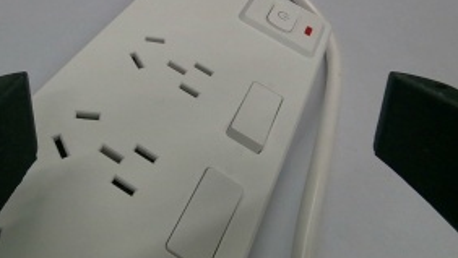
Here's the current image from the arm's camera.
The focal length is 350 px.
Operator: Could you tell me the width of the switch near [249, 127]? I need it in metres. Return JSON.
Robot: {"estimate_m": 0.014}
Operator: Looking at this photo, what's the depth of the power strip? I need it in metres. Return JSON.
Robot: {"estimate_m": 0.128}
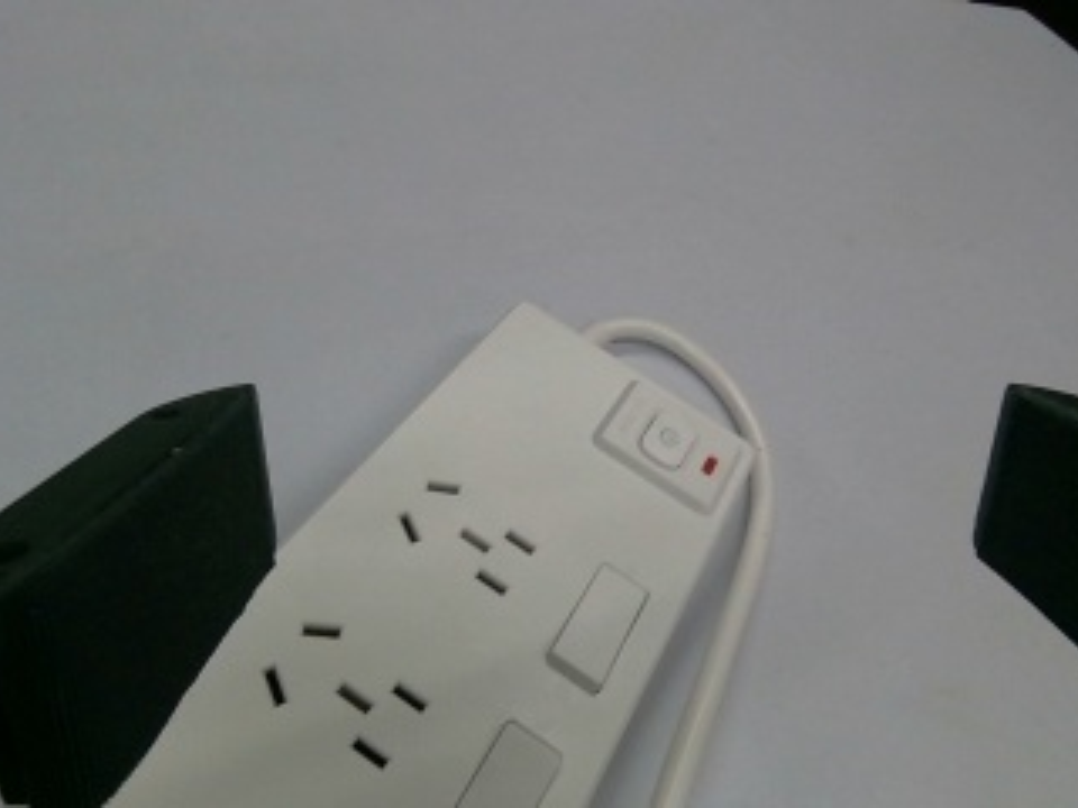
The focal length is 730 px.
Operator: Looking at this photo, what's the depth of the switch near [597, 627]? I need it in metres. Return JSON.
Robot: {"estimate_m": 0.172}
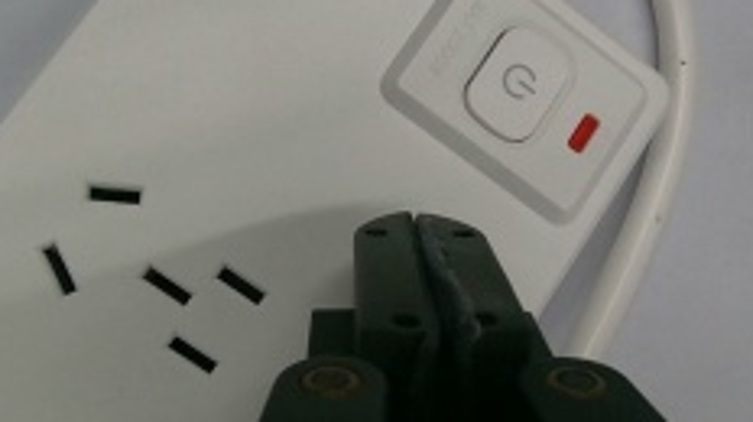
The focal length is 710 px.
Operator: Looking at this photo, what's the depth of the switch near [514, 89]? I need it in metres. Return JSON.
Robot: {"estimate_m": 0.114}
